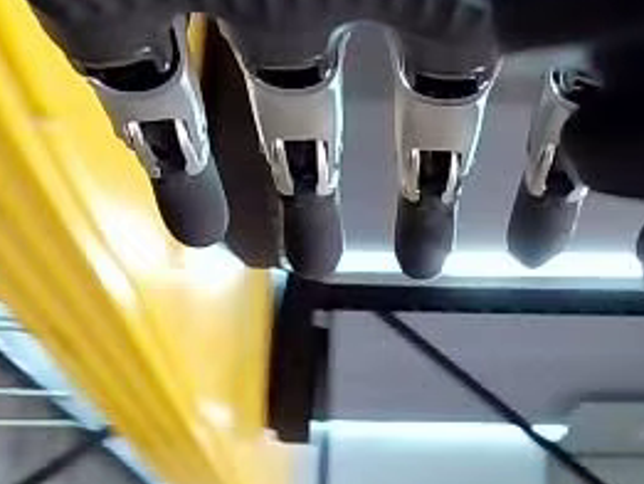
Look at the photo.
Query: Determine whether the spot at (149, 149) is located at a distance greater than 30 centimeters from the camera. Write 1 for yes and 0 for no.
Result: 0
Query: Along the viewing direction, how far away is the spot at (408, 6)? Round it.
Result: Approximately 8 centimeters.
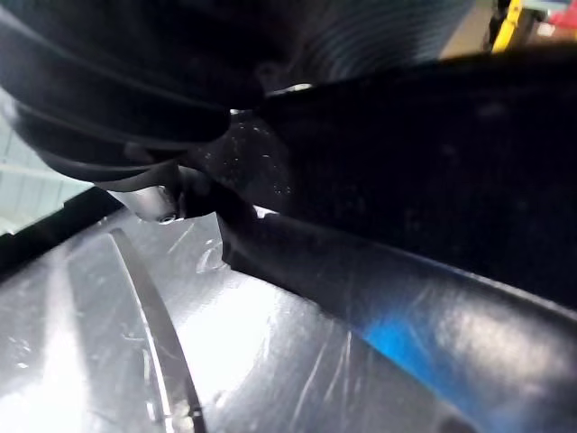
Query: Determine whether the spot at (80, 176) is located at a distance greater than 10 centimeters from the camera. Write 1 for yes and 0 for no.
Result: 0
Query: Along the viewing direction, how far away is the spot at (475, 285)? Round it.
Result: Approximately 7 centimeters.
